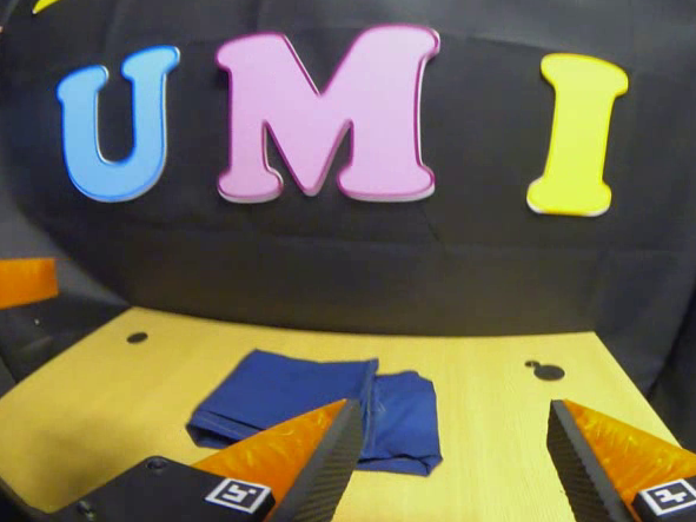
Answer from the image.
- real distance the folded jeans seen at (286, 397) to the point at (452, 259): 0.36 meters
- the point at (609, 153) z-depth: 0.50 meters
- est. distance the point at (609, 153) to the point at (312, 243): 0.54 meters
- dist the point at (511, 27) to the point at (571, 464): 0.65 meters
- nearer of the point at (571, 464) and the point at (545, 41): the point at (571, 464)
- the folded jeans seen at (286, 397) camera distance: 0.52 meters
